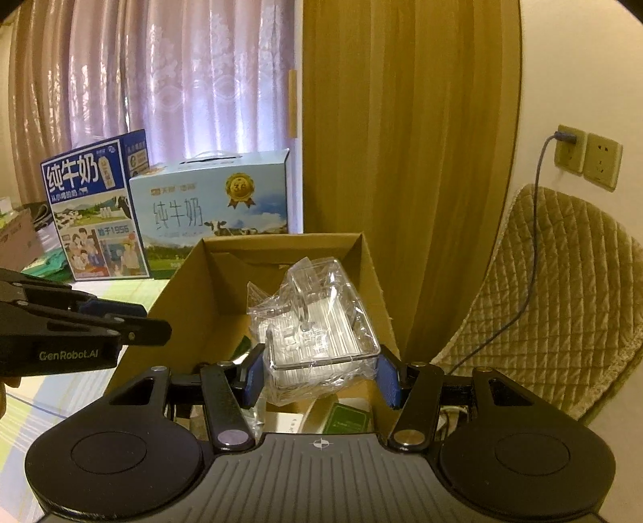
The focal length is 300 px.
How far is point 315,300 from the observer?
0.155 m

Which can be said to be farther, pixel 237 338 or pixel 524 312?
pixel 524 312

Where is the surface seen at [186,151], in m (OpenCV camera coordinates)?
(-0.641, -0.605, 1.254)

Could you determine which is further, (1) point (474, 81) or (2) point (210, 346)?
(1) point (474, 81)

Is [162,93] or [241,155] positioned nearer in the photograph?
[241,155]

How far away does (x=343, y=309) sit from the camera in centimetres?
14.8

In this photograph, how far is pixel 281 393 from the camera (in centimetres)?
12.8

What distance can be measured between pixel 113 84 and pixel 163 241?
1211mm

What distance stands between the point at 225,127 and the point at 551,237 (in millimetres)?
1293

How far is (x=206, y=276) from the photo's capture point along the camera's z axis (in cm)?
37.4

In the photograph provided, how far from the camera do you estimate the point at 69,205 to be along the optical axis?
0.412 metres

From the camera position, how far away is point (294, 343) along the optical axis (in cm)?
14.1

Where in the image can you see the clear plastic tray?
(322, 322)

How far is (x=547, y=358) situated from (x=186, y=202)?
0.680 m

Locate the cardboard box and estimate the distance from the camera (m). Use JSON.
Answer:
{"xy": [281, 243], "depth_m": 0.365}

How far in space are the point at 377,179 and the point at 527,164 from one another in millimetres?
361

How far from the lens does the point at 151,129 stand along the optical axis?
1139mm

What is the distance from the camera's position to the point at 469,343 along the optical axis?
0.676 meters

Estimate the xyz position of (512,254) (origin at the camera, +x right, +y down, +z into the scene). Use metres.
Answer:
(0.403, -0.049, 0.538)
